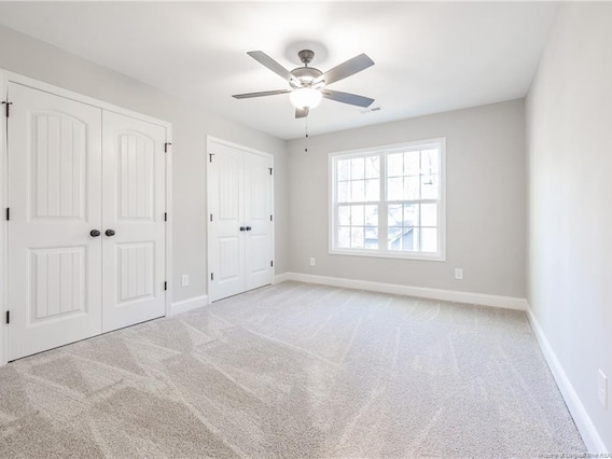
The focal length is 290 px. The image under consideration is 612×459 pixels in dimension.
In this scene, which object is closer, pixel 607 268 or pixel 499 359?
pixel 607 268

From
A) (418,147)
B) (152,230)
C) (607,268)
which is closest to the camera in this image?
(607,268)

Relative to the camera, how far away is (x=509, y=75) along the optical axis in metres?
2.87

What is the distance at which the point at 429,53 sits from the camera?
249 cm

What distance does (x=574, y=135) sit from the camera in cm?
162

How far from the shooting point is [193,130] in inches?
141

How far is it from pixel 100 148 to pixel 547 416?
3837 mm

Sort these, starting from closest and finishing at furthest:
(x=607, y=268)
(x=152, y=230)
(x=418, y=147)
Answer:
1. (x=607, y=268)
2. (x=152, y=230)
3. (x=418, y=147)

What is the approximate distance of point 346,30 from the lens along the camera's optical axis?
2.18m

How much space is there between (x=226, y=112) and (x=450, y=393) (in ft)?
12.5

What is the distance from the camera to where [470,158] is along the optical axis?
3.73 metres

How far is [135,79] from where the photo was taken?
298 centimetres

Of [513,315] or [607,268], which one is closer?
[607,268]

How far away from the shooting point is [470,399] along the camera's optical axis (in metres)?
1.73

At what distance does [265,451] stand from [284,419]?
23 cm

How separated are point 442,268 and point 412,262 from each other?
0.40 m

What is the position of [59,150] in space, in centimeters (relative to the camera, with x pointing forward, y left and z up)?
(246, 205, 66)

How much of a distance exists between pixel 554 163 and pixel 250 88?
2.80 meters

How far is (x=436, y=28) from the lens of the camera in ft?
7.12

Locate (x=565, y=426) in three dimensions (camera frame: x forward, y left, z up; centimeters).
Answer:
(150, -133, -101)

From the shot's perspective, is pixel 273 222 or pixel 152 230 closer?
pixel 152 230

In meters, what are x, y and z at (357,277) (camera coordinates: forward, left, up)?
(4.59, -0.80, -0.75)

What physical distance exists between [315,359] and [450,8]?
105 inches
